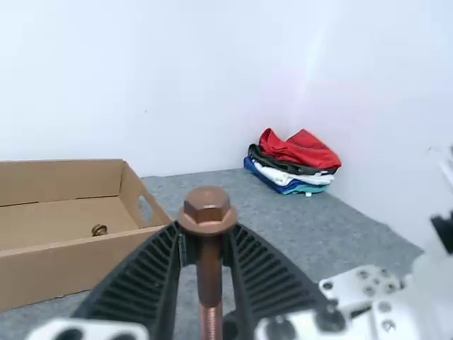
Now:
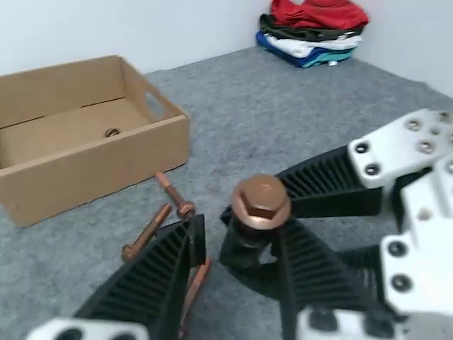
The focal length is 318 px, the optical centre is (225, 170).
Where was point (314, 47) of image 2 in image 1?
[293, 179]
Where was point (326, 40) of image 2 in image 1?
[304, 174]
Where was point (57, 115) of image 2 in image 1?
[51, 203]
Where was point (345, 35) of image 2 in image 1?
[321, 173]
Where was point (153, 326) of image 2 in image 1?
on the gripper
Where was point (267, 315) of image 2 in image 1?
out of view
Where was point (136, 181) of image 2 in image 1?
hidden
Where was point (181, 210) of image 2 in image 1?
hidden
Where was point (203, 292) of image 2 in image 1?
out of view
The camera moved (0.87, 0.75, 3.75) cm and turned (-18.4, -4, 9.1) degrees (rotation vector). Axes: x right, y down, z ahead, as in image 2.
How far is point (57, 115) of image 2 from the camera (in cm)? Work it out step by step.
Same point in image 1: (51, 203)
Lens distortion: small
Without the rotation = (51, 203) rotated by (18.4, 4, -9.1) degrees = (77, 126)
Parallax in x = 77 − 57 = 20 px
Pixels from centre = 77 − 225 = -148 px
Depth = (focal length × move right − pixels from centre × move ahead) ÷ parallax = (318 × 0.87 − (-148) × 3.75) ÷ 20 = (276.66 − (-555)) ÷ 20 = 831.66 ÷ 20 = 41.6 cm
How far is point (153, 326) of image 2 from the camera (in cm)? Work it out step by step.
Same point in image 1: it moves with the camera, so can't triangulate
Depth ≈ 8.0 cm
